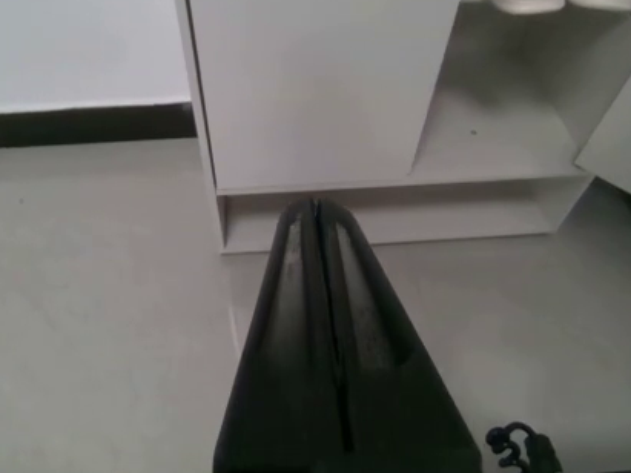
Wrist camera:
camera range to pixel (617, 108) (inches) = 19.7
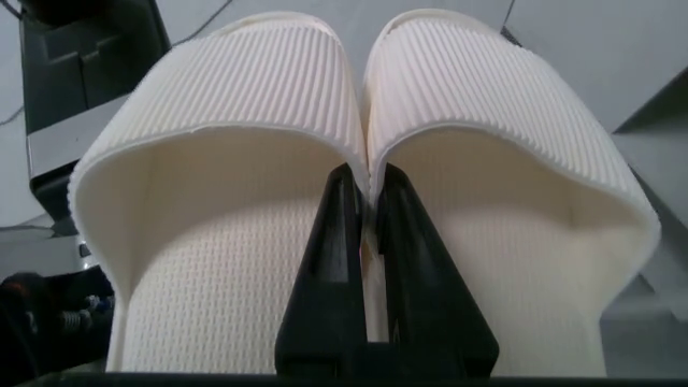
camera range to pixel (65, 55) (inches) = 14.6
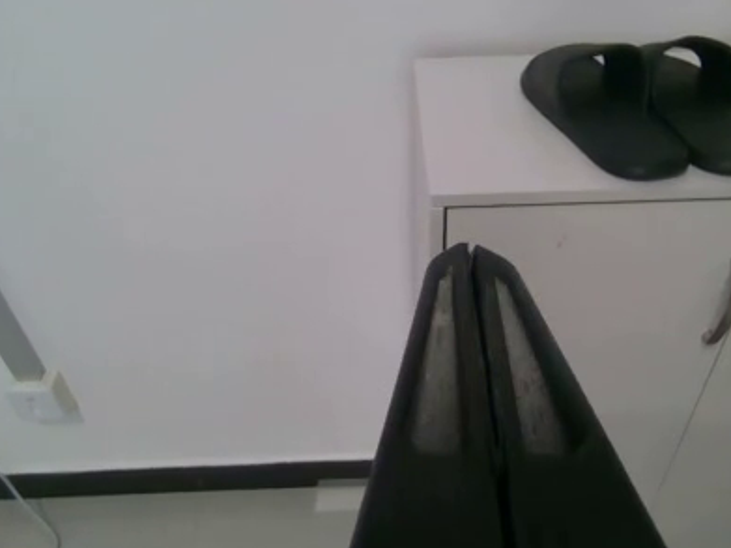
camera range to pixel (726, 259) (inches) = 14.8
